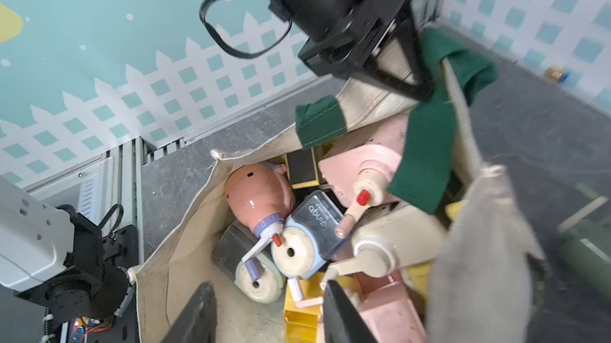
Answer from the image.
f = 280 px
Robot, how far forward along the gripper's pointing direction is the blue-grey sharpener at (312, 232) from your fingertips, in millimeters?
approx. 154 mm
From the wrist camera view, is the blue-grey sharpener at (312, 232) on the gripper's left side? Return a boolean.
false
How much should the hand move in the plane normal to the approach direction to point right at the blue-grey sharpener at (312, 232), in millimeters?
right: 40 mm, down: 110 mm
